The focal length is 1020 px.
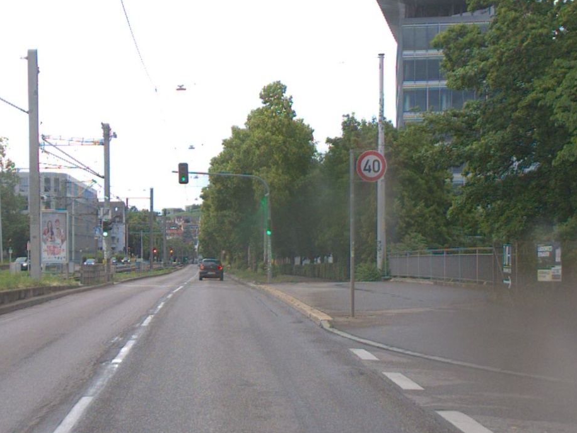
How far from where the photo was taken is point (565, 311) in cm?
2281

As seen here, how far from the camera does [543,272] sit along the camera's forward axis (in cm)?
2398

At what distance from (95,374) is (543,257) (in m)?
14.6

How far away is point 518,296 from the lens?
25.1 m

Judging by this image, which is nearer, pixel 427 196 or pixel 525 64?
pixel 525 64

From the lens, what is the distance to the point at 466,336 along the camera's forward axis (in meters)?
17.1

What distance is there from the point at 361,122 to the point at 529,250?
36.0 metres

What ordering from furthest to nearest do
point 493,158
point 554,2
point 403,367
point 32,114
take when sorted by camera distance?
point 32,114, point 493,158, point 554,2, point 403,367

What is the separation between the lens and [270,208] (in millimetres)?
53874

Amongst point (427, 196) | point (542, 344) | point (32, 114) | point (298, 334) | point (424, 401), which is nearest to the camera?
point (424, 401)

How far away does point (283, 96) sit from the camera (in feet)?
203

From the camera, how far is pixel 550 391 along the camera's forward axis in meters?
11.6

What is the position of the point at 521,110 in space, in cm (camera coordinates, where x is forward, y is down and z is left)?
(2419, -237, -544)

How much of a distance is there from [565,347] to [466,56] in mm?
13254

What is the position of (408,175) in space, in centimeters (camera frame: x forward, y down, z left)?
(5462, -206, -636)

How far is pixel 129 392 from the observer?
10371mm

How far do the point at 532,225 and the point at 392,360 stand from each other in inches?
462

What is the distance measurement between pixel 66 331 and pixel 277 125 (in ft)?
143

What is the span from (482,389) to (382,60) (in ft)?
138

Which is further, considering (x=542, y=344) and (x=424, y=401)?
(x=542, y=344)

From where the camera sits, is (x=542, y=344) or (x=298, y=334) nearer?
(x=542, y=344)

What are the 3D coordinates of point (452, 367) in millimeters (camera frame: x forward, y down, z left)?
(13595, 1909, -2162)

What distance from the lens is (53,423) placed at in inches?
338
